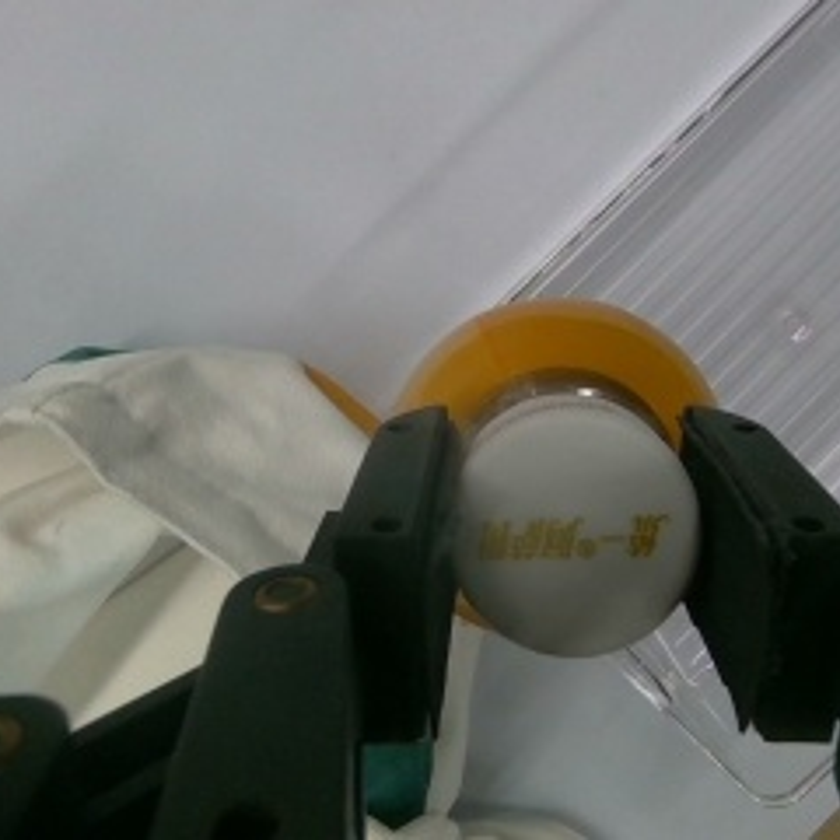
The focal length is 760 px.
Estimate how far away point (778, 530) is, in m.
0.076
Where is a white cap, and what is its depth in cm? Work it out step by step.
Location: (579, 540)
Endpoints: (568, 656), (588, 398)
Size in the image = √((588 - 568)² + (656 - 398)²) = 259 px
Physical size ≈ 3.2 cm
Distance from the camera = focal length × physical size / size in the image = 760 × 3.2 / 259 = 9.4 cm
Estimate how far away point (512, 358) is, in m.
0.123
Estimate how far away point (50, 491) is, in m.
0.196
